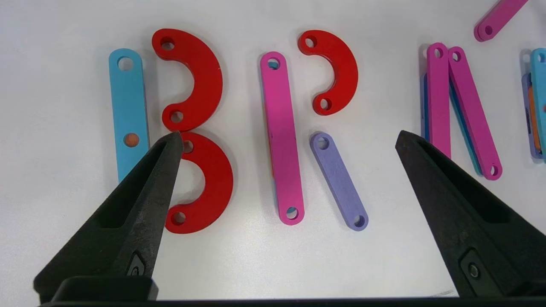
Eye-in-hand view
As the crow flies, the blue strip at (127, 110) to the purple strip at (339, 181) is 16.3 centimetres.
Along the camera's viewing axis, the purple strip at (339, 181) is 22.2 centimetres out.
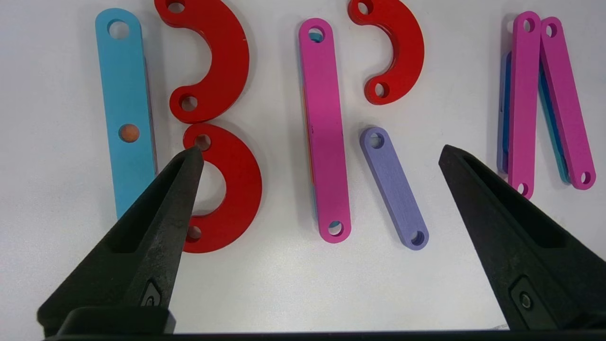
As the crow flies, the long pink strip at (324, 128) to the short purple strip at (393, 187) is 6.0 centimetres.
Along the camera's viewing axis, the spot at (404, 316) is 21.0 centimetres out.
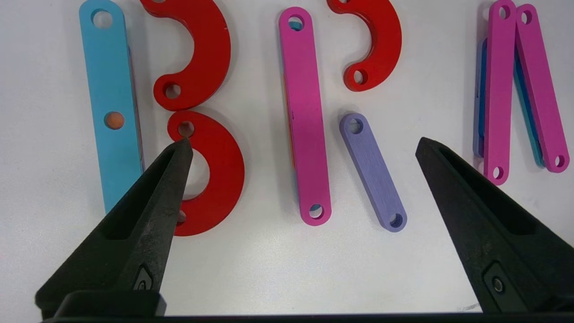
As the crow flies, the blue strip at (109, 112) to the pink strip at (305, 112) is 10.7 centimetres.
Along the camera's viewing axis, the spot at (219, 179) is 16.8 centimetres out.
